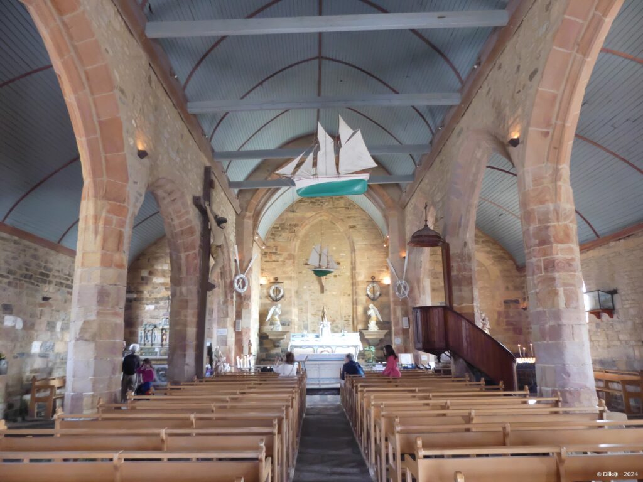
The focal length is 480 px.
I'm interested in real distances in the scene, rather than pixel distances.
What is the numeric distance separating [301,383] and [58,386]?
466 centimetres

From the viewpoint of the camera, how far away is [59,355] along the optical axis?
9602 mm

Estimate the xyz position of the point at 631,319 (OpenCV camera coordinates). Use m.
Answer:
(6.17, 1.57, 9.49)

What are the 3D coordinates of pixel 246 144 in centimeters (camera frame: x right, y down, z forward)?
(-199, -257, 1265)

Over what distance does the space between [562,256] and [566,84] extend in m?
2.01

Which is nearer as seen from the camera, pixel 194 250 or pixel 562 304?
pixel 562 304

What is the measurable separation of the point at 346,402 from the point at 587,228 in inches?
269

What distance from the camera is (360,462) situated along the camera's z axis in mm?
5008

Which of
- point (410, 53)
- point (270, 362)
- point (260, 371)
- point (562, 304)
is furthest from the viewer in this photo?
point (270, 362)

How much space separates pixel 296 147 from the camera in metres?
15.3

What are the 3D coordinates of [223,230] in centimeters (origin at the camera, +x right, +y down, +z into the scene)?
(-223, -24, 1082)

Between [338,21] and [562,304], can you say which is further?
[338,21]

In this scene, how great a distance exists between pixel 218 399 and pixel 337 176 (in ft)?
16.6

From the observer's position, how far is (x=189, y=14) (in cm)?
748

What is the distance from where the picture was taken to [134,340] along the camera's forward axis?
45.9 feet

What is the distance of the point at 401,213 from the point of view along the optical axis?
48.4ft

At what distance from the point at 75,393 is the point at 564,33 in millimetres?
6733

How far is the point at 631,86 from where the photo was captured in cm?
688

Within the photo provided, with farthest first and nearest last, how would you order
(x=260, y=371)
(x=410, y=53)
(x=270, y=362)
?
(x=270, y=362) > (x=260, y=371) > (x=410, y=53)

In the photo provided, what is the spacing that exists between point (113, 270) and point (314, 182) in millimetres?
4411

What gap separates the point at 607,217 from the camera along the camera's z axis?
994 cm

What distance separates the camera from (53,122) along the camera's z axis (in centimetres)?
734

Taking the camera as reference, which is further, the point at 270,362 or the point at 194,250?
the point at 270,362
